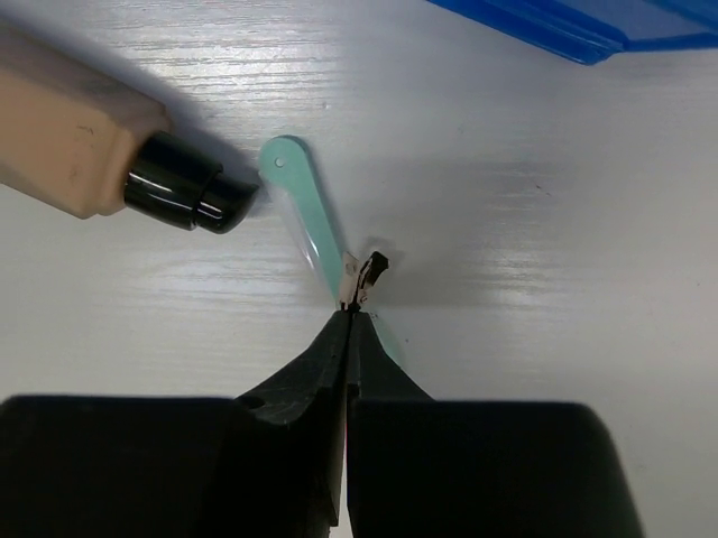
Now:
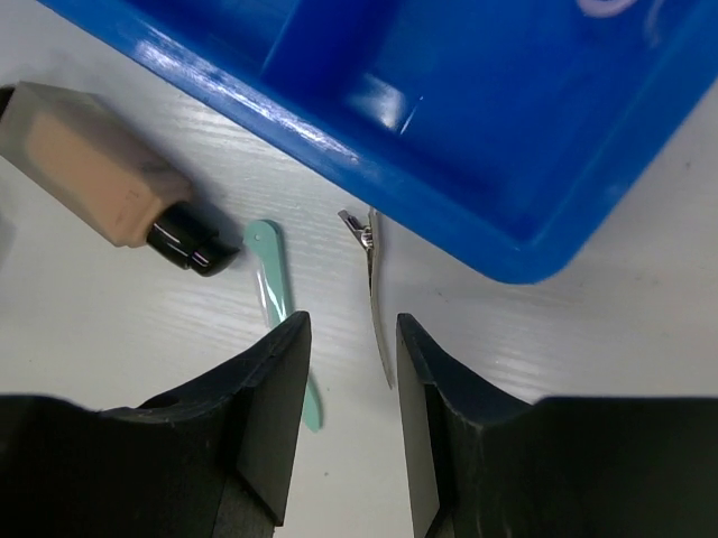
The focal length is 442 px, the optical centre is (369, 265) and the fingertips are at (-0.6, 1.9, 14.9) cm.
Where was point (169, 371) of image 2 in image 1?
[198, 367]
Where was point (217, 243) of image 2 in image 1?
[226, 182]
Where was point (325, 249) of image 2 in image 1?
[377, 157]
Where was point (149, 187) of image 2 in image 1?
[107, 114]
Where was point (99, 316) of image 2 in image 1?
[86, 319]
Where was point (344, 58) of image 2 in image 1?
out of view
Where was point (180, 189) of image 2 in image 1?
[151, 114]
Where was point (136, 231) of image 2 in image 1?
[105, 189]
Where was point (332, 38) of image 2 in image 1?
out of view
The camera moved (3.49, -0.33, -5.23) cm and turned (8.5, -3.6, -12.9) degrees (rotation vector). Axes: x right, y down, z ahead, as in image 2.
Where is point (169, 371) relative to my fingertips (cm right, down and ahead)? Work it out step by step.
In image 1: (198, 367)
Lens distortion: small
With the camera's turn undone = (198, 367) rotated by (-8.5, 3.6, 12.9) degrees = (197, 396)
Shift in x = 197 - 169 = 28 px
Pixels from centre = 197 - 369 = -172 px
Depth = (focal length × move right - pixels from centre × move ahead) / shift = (442 × 3.49 - (-172) × (-5.23)) / 28 = (1542.58 - 899.56) / 28 = 643.02 / 28 = 23.0 cm
Right of the camera = (x - centre x) × depth / focal length = (169 - 369) × 23.0 / 442 = -10.4 cm
Down from the camera = (y - centre y) × depth / focal length = (371 - 265) × 23.0 / 442 = 5.5 cm
From the fingertips = (right, down, depth) - fingertips = (-10.4, 5.5, 23.0) - (-0.6, 1.9, 14.9) = (-9.8, 3.6, 8.1) cm
Between the fingers? no
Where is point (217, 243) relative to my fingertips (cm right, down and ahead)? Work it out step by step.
In image 1: (226, 182)
Lens distortion: small
With the camera's turn undone = (226, 182) rotated by (-8.5, 3.6, 12.9) degrees = (273, 223)
Shift in x = 273 - 217 = 56 px
Pixels from centre = 273 - 369 = -96 px
Depth = (focal length × move right - pixels from centre × move ahead) / shift = (442 × 3.49 - (-96) × (-5.23)) / 56 = (1542.58 - 502.08) / 56 = 1040.5 / 56 = 18.6 cm
Right of the camera = (x - centre x) × depth / focal length = (217 - 369) × 18.6 / 442 = -6.4 cm
Down from the camera = (y - centre y) × depth / focal length = (243 - 265) × 18.6 / 442 = -0.9 cm
From the fingertips = (right, down, depth) - fingertips = (-6.4, -0.9, 18.6) - (-0.6, 1.9, 14.9) = (-5.8, -2.8, 3.7) cm
Between the fingers? no
